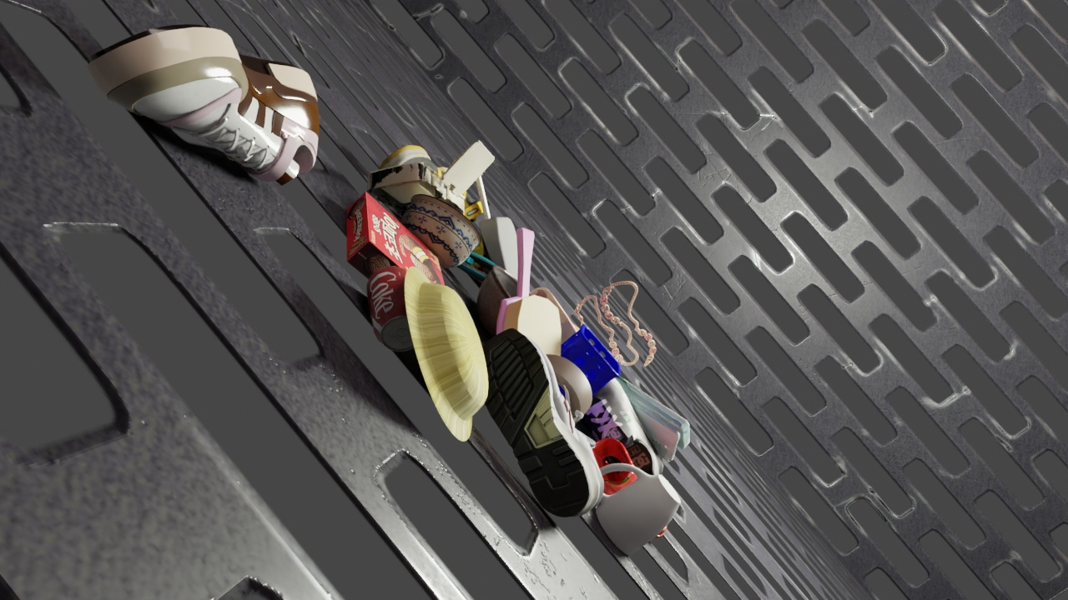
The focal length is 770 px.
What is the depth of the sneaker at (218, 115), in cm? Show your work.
Edge pixels: (98, 52), (315, 163)
Actual size across the line of sight: about 23.4 cm
Size in the image = sqrt((315 - 98)^2 + (163 - 52)^2) = 244 px
Distance = focal length * actual size / size in the image = 770 * 23.4 / 244 = 73.8 cm
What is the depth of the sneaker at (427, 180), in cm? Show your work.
Edge pixels: (369, 178), (482, 186)
Actual size across the line of sight: about 19.0 cm
Size in the image = sqrt((482 - 369)^2 + (186 - 178)^2) = 113 px
Distance = focal length * actual size / size in the image = 770 * 19.0 / 113 = 129.5 cm
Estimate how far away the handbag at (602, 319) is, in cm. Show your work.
Edge pixels: (540, 287), (634, 366)
Actual size across the line of sight: about 21.4 cm
Size in the image = sqrt((634 - 540)^2 + (366 - 287)^2) = 123 px
Distance = focal length * actual size / size in the image = 770 * 21.4 / 123 = 134.0 cm
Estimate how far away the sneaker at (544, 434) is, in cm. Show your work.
Edge pixels: (494, 335), (582, 515)
Actual size across the line of sight: about 23.7 cm
Size in the image = sqrt((582 - 494)^2 + (515 - 335)^2) = 200 px
Distance = focal length * actual size / size in the image = 770 * 23.7 / 200 = 91.2 cm
